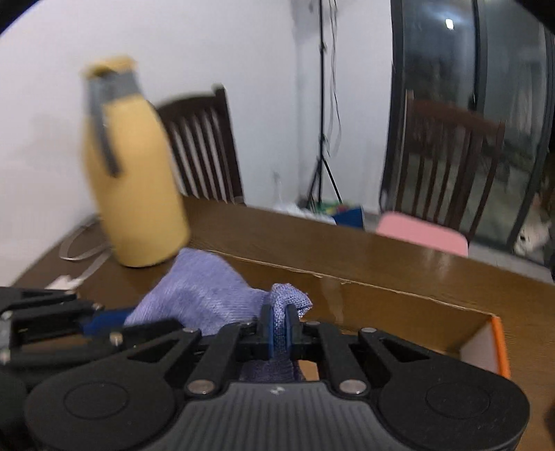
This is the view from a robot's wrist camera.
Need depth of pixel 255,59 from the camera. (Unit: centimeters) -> 96.6 cm
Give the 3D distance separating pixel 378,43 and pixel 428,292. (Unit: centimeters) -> 152.8 cm
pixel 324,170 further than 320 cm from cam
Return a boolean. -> false
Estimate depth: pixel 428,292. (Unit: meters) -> 0.307 m
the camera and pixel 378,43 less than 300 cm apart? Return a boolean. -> true
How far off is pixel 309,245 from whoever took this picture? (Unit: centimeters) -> 39.8 cm
